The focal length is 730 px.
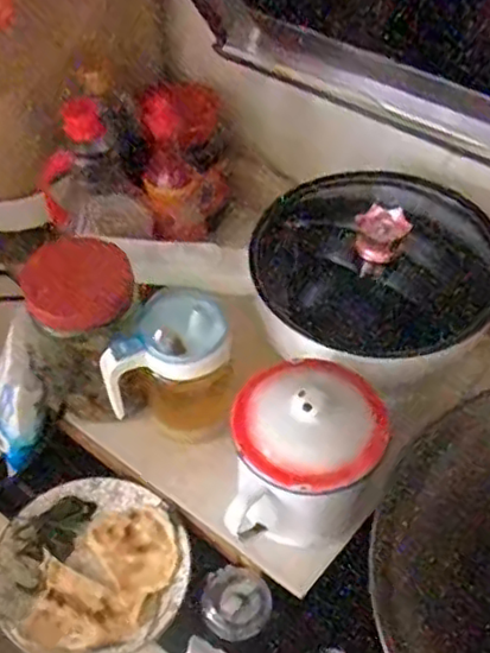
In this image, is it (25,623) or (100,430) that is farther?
(100,430)

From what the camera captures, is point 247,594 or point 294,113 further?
point 294,113

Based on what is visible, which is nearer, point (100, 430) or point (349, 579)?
point (349, 579)

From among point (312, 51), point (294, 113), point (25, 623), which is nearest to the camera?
point (25, 623)

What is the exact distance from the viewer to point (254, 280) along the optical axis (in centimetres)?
70.3

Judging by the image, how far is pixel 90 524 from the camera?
2.237ft

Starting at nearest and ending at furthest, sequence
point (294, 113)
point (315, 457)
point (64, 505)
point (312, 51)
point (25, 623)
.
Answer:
point (315, 457)
point (25, 623)
point (64, 505)
point (312, 51)
point (294, 113)

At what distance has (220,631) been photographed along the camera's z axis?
2.041 ft

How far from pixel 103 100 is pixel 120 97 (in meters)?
0.021

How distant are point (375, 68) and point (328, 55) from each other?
0.162 feet

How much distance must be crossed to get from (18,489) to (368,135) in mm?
600

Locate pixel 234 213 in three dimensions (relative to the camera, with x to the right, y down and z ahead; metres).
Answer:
(-0.014, -0.133, 0.935)

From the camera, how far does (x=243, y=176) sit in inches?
36.51

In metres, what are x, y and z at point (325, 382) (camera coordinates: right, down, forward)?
(0.062, 0.045, 0.566)

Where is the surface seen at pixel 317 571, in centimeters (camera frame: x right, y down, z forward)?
(6.4, 21.5, 62.1)

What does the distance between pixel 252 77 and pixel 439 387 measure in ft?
1.428

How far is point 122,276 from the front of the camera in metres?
0.646

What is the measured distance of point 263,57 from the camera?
78.8cm

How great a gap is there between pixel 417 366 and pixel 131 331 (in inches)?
9.87

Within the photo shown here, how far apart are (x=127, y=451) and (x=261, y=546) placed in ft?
0.549

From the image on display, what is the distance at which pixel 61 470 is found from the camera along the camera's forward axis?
70.9cm

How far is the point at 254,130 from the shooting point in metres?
0.920

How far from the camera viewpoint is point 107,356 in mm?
624
